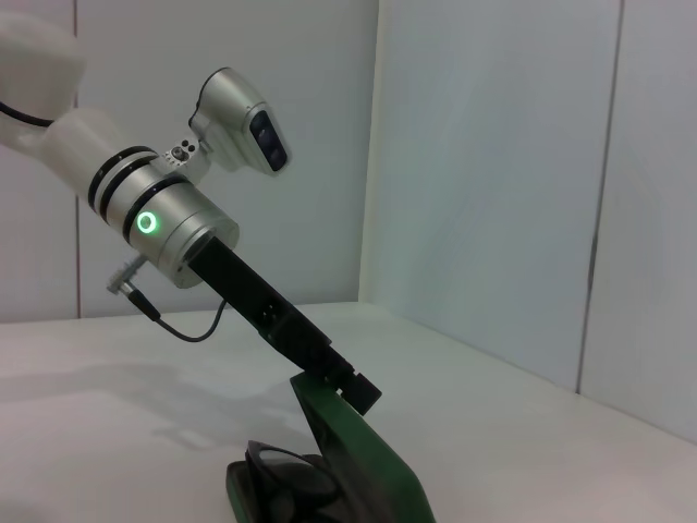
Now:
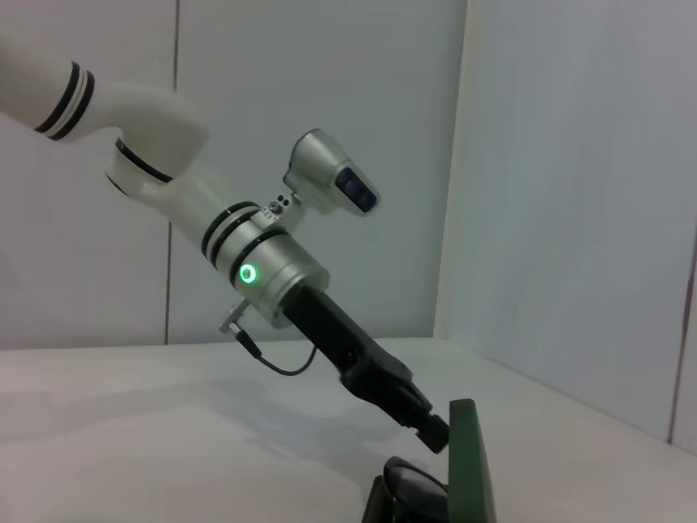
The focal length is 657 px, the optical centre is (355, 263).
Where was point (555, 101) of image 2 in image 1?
[468, 63]
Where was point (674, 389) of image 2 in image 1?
[581, 341]
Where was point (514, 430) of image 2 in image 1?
[432, 388]
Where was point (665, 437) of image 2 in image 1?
[574, 387]
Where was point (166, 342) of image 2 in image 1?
[78, 316]
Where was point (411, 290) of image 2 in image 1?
[334, 255]
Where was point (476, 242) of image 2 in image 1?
[397, 206]
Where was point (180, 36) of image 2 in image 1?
out of view
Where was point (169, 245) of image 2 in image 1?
[77, 215]
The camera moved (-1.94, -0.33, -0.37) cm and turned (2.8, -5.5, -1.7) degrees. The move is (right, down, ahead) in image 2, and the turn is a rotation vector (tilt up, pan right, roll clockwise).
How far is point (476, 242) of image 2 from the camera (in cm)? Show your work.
Match in image 1: (397, 206)
Lens distortion: small
Corrected for the turn = (397, 206) rotated by (-2.8, 5.5, 1.7) degrees = (462, 240)
Disparity in x = 462 - 476 = -14 px
Pixels from centre = 462 - 355 = 107 px
Depth = (focal length × move right - pixels from centre × move ahead) / disparity = (657 × (-1.94) - 107 × (-0.37)) / (-14) = (-1274.58 - (-39.59)) / (-14) = -1234.99 / (-14) = 88.2 cm
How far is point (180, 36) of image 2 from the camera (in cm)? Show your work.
Match in image 1: out of view, so can't triangulate
Estimated depth ≈ 74.3 cm
